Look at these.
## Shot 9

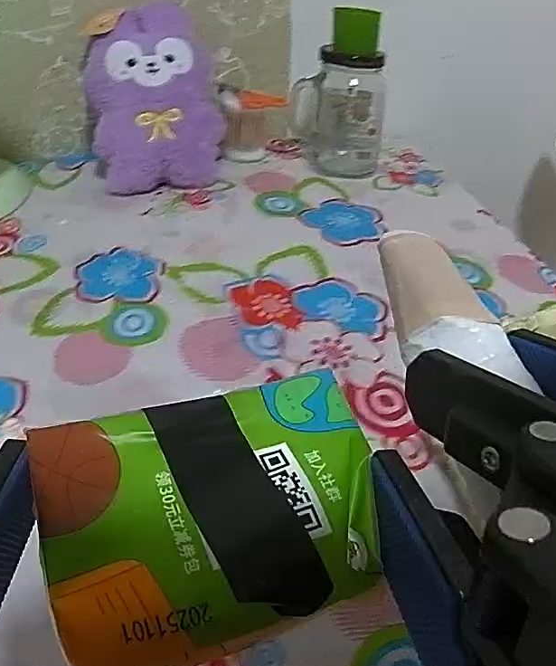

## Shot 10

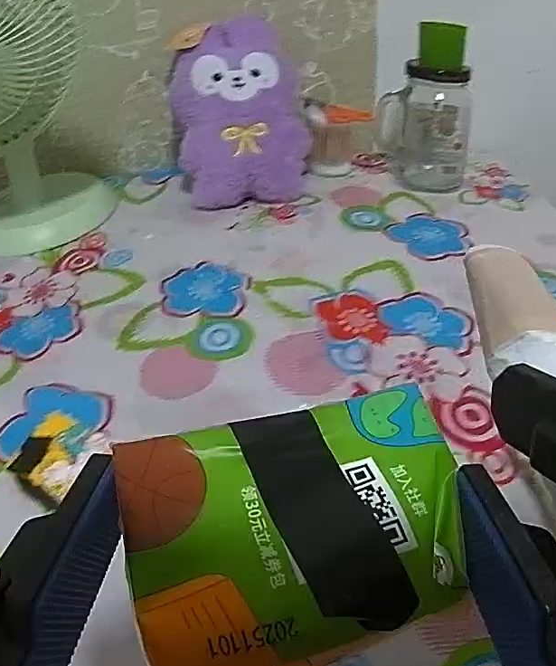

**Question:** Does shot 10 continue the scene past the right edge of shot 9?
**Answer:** no

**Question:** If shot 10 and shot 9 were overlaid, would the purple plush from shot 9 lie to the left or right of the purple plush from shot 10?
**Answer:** left

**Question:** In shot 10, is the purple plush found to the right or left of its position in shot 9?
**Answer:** right

